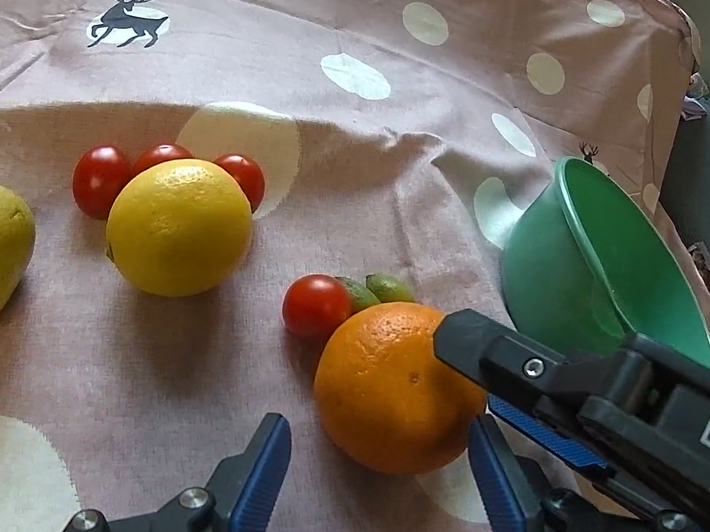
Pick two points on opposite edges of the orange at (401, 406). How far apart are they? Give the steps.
True size ≈ 5.7 cm
Opposite edges: (353, 315), (435, 468)
Apparent size = √((435 − 353)² + (468 − 315)²) = 174 px
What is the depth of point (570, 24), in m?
0.411
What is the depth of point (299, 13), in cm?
27.4
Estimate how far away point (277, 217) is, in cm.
18.0
